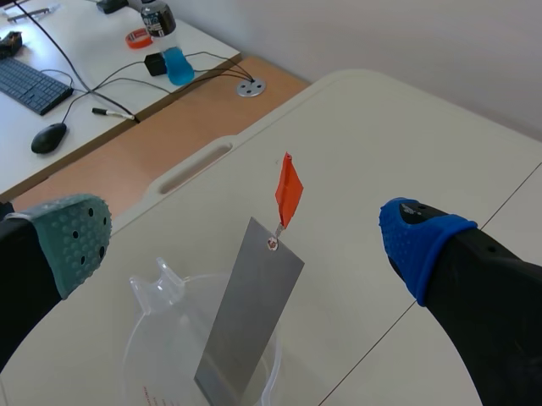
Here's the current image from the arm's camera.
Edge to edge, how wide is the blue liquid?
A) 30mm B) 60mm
B
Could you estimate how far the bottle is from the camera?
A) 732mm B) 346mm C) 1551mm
A
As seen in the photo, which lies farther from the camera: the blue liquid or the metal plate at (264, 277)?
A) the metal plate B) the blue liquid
B
